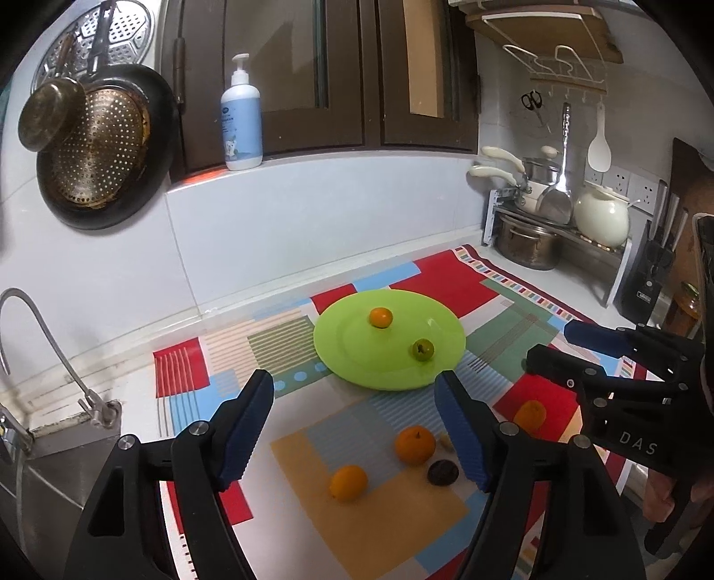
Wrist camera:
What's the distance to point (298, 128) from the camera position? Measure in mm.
Roughly 398 millimetres.
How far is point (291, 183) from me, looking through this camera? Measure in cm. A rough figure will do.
Roughly 38 centimetres.
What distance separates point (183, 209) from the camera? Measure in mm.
Roughly 308 millimetres.
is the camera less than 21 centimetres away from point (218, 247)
No.
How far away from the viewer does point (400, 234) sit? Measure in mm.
Roughly 549 millimetres.
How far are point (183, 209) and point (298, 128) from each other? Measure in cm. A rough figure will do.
Roughly 24 centimetres.
